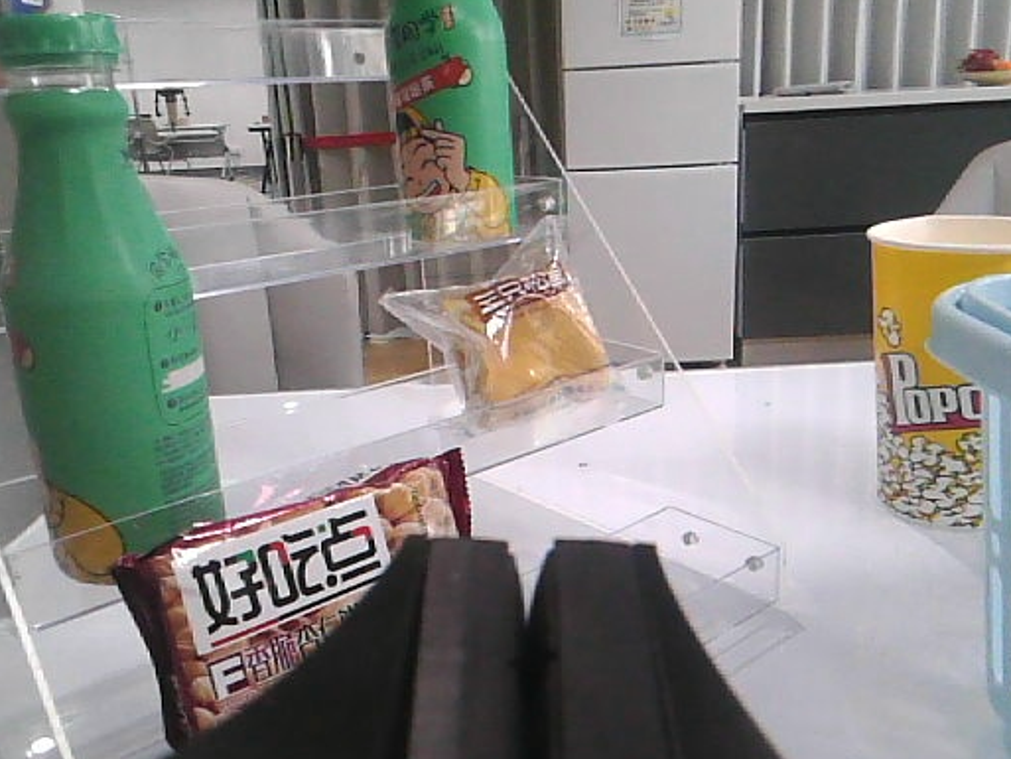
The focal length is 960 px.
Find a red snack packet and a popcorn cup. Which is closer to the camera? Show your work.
Red snack packet: at (243, 594), depth: about 34.7 cm
Popcorn cup: at (927, 255), depth: about 54.9 cm
Compare the depths: 34.7 < 54.9
Closer: red snack packet
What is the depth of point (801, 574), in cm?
55.5
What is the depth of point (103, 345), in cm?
34.6
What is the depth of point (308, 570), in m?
0.36
